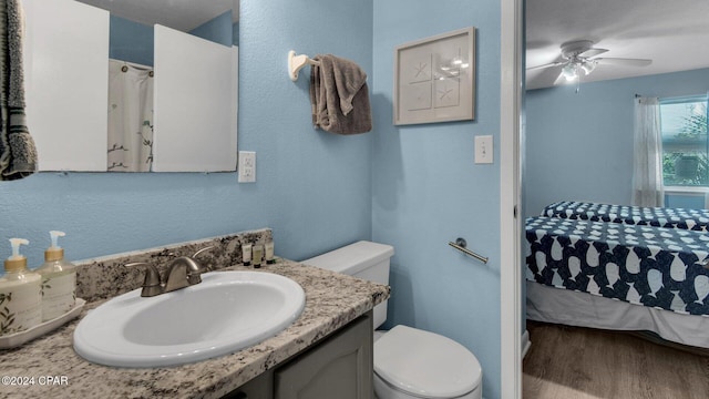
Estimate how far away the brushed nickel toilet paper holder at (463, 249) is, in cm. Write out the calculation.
Edge pixels: (449, 241), (488, 262)
Real size ≈ 19.2 cm
Size in pixels = √((488 - 449)² + (262 - 241)²) = 44 px
Focal length ≈ 340 px
Depth = focal length · real size / size in pixels = 340 · 19.2 / 44 = 148.4 cm
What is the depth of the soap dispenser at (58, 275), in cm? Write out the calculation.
Edge pixels: (52, 230), (61, 315)
Real size ≈ 16.9 cm
Size in pixels = √((61 - 52)² + (315 - 230)²) = 85 px
Depth = focal length · real size / size in pixels = 340 · 16.9 / 85 = 67.6 cm
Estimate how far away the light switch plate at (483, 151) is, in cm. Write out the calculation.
Edge pixels: (484, 135), (483, 164)
Real size ≈ 12.0 cm
Size in pixels = √((484 - 483)² + (164 - 135)²) = 29 px
Depth = focal length · real size / size in pixels = 340 · 12.0 / 29 = 140.7 cm
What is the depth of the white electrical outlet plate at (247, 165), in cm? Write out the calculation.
Edge pixels: (246, 150), (246, 183)
Real size ≈ 11.2 cm
Size in pixels = 183 - 150 = 33 px
Depth = focal length · real size / size in pixels = 340 · 11.2 / 33 = 115.4 cm
